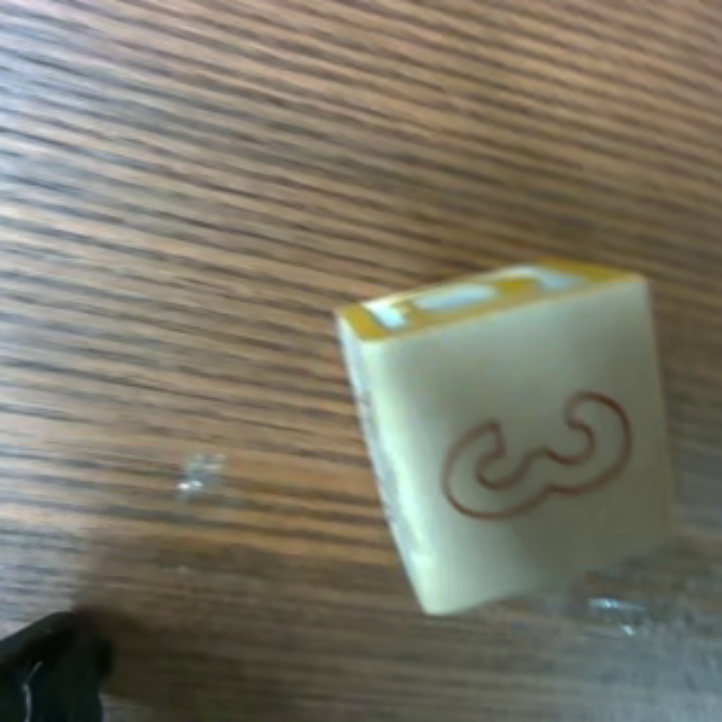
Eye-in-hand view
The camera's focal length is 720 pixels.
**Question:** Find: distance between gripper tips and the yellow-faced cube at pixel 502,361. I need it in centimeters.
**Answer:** 4.5 cm

